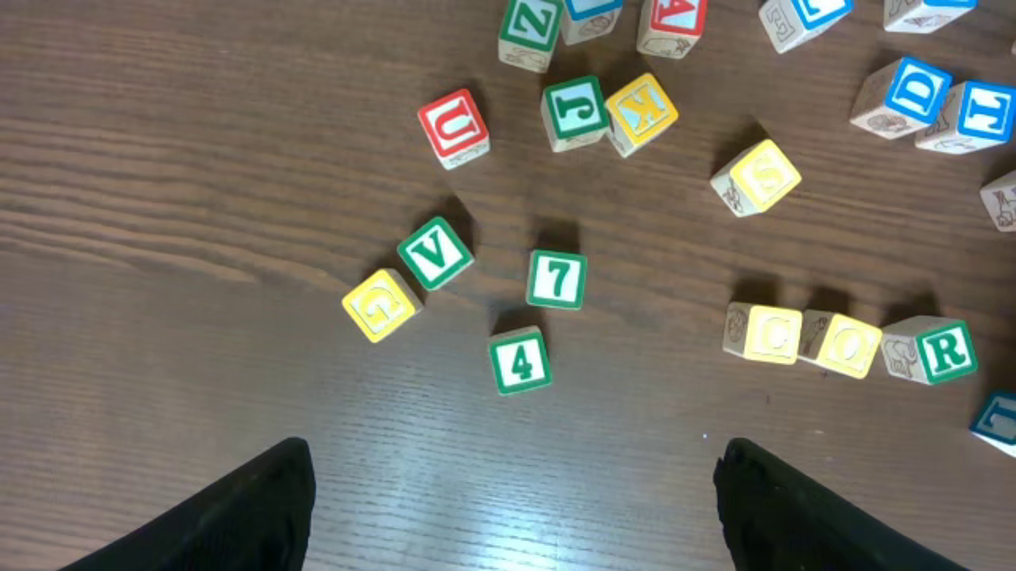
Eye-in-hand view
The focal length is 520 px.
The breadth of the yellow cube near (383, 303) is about 3.4 centimeters.
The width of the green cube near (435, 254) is 3.2 centimeters.
